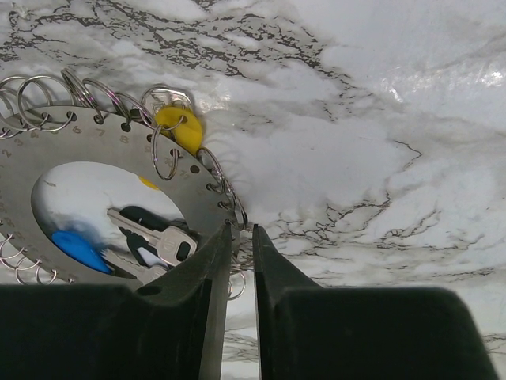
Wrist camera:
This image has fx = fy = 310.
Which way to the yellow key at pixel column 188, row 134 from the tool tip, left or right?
Left
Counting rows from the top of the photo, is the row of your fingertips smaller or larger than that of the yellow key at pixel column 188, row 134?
Larger
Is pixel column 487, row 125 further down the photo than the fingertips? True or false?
False
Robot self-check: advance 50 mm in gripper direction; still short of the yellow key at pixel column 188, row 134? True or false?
False
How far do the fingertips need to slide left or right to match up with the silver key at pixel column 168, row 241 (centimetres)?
4.1 cm left
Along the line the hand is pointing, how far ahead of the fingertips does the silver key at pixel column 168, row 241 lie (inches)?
0.3 in
